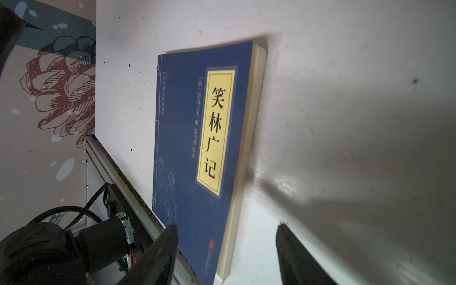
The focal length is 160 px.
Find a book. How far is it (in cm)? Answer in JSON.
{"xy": [187, 138], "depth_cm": 15.5}
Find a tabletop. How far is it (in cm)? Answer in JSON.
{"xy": [345, 123], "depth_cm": 8.8}
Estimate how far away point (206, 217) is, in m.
0.143
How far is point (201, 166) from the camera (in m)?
0.144
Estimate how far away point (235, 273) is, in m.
0.147
